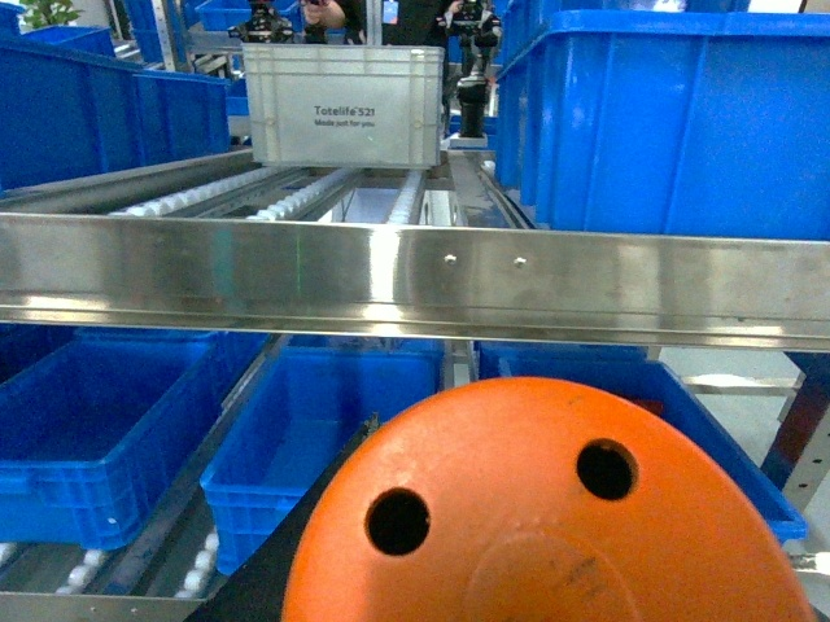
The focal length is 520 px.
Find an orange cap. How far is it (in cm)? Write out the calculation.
Pixel: (545, 507)
Opposite edges: (319, 499), (748, 499)
Apparent size = 748 - 319 = 429 px
True size ≈ 5.9 cm
Distance from the camera = focal length · true size / apparent size = 520 · 5.9 / 429 = 7.2 cm
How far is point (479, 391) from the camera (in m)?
0.08
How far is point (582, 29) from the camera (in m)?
0.36
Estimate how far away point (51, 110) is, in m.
0.65
